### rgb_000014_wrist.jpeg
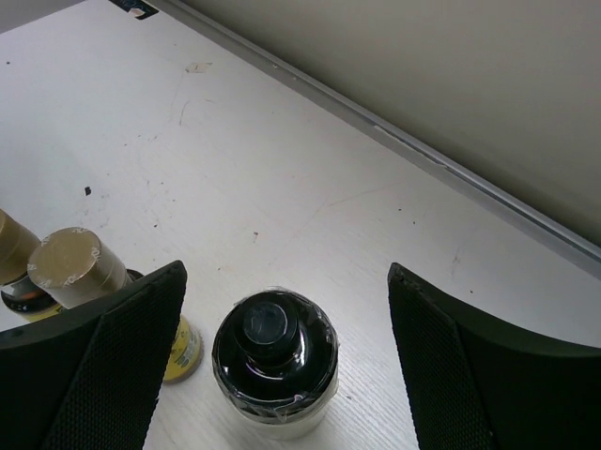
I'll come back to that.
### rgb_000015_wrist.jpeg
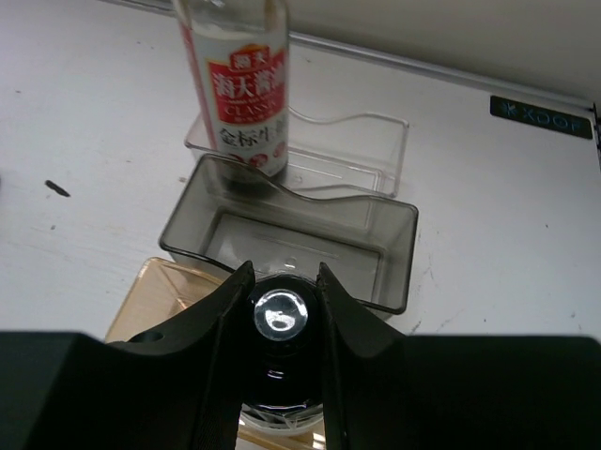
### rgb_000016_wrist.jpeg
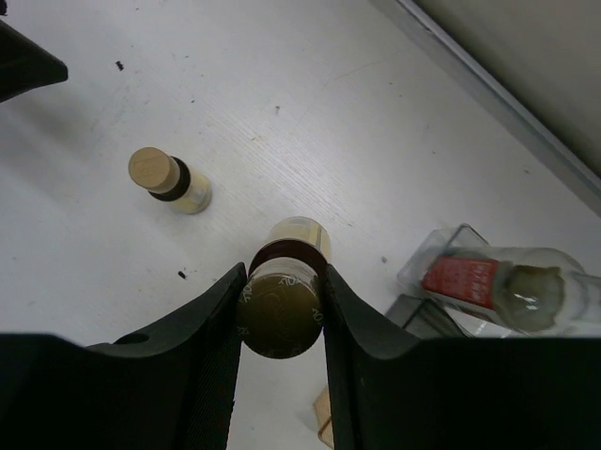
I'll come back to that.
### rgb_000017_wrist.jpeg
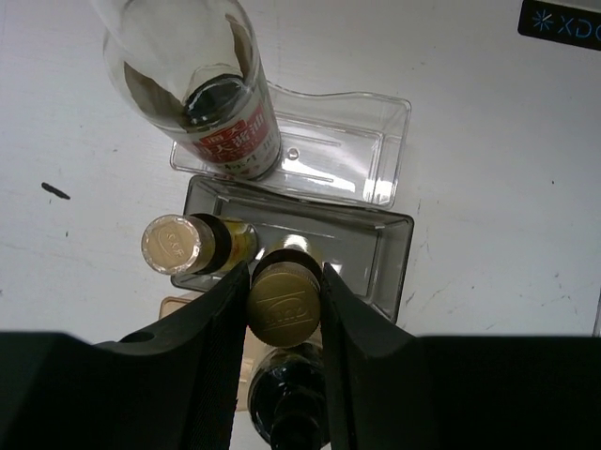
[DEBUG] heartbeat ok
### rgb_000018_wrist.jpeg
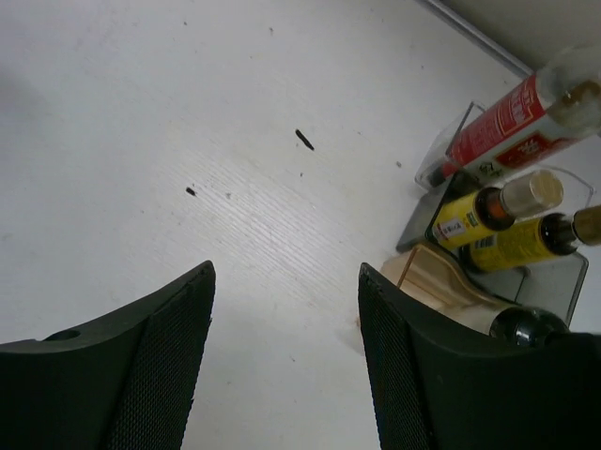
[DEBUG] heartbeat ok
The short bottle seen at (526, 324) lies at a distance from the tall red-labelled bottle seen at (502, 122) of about 6.3 in.
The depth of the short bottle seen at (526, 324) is 10.3 in.
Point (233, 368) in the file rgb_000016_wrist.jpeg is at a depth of 4.7 in.
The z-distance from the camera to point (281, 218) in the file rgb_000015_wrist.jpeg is 12.4 in.
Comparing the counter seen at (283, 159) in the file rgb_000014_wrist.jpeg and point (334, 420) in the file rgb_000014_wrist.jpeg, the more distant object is the counter seen at (283, 159) in the file rgb_000014_wrist.jpeg.
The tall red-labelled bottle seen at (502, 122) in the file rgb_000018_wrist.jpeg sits 11.7 in from the camera.
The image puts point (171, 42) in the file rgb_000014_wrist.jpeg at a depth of 19.5 in.
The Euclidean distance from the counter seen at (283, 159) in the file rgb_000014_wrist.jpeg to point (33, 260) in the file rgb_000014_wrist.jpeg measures 10.4 in.
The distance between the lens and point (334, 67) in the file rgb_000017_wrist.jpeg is 12.8 in.
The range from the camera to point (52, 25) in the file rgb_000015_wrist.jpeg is 16.6 in.
